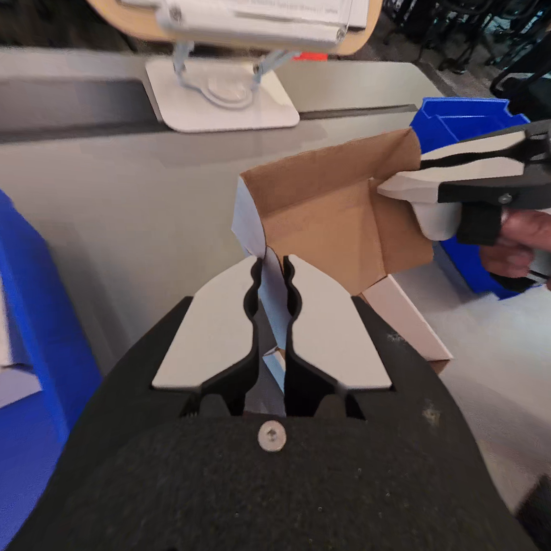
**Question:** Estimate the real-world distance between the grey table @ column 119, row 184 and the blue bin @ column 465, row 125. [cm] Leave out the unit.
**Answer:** 56.7

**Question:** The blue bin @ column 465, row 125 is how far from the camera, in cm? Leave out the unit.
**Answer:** 41.2

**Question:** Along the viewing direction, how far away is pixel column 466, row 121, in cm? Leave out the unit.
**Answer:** 40.5

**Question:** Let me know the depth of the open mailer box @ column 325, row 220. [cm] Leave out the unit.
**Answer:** 19.6

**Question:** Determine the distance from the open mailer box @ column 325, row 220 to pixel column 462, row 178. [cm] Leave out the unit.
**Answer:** 9.4

